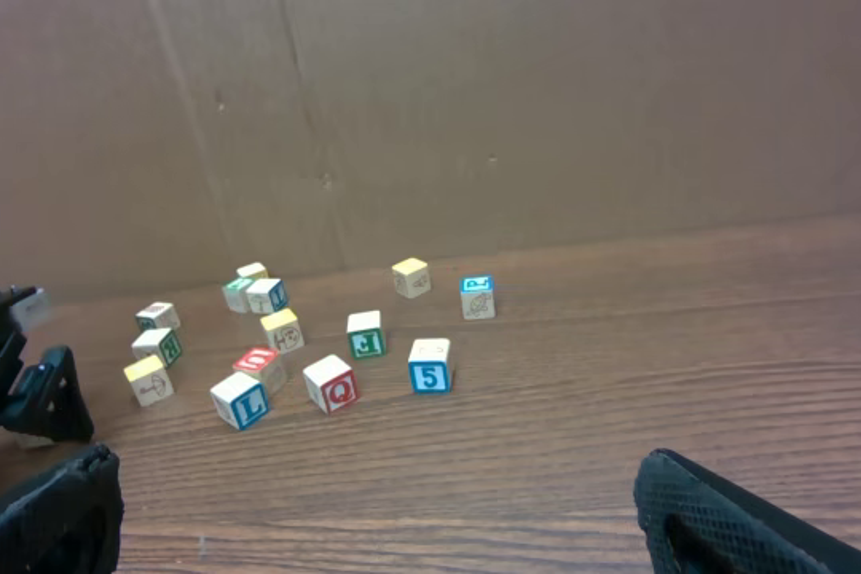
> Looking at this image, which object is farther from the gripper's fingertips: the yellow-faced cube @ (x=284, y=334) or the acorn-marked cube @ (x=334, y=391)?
yellow-faced cube
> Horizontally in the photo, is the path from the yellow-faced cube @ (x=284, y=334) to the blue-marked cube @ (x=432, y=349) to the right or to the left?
right
